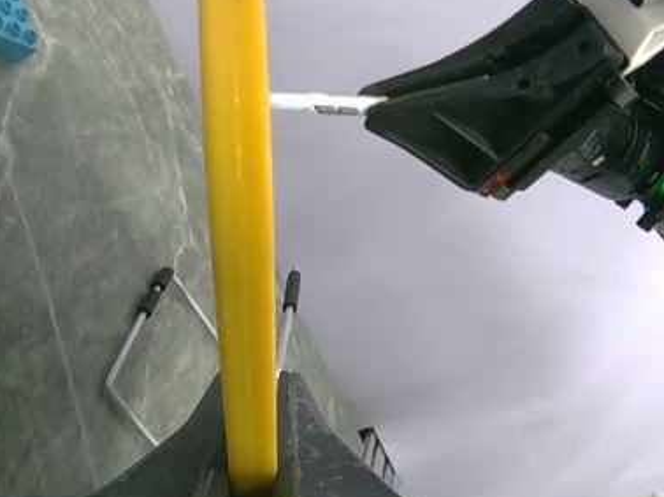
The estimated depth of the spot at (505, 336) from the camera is 82.2 cm.
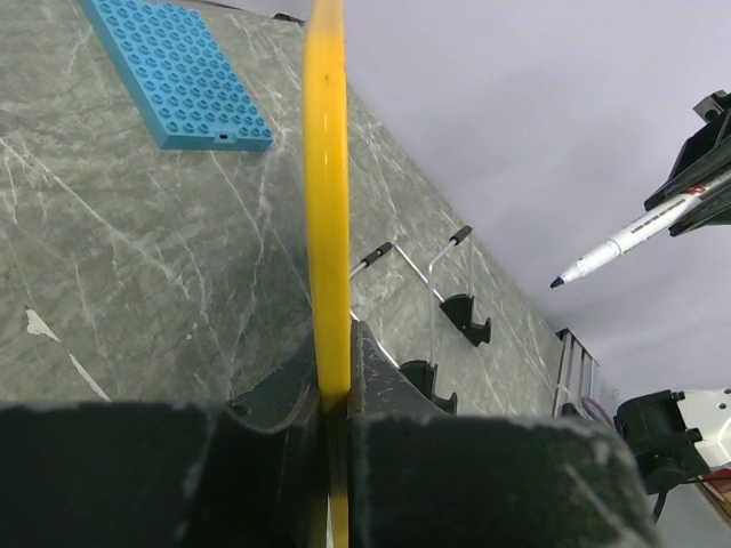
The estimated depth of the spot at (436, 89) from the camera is 72.4 cm.
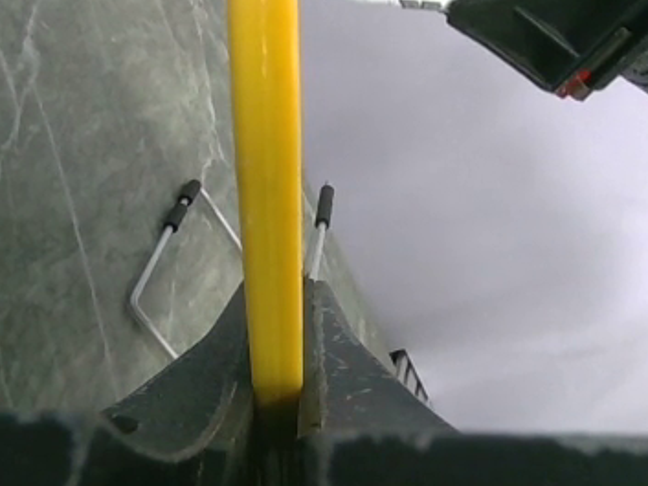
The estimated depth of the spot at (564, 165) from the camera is 78.2 cm.
